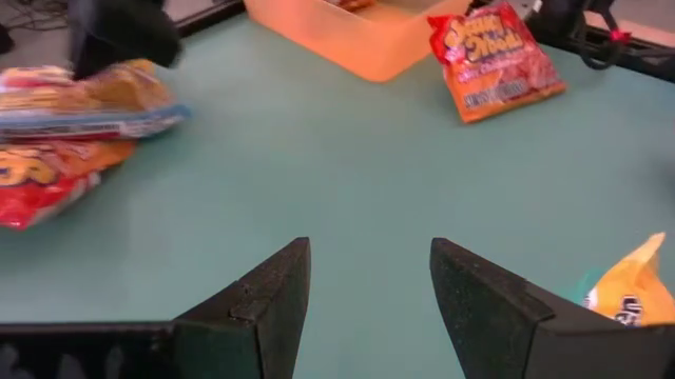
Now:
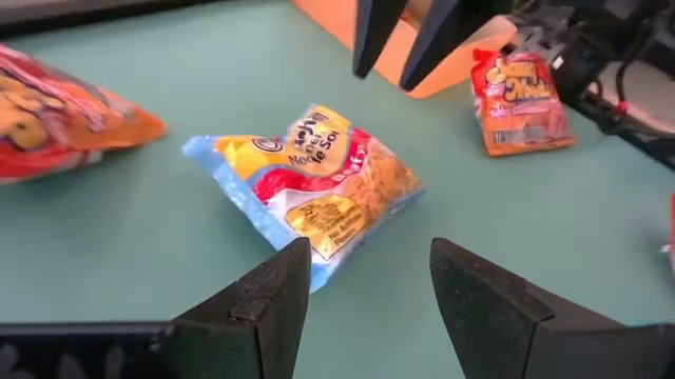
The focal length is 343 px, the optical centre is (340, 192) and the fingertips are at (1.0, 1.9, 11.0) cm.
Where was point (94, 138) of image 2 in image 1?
[87, 164]
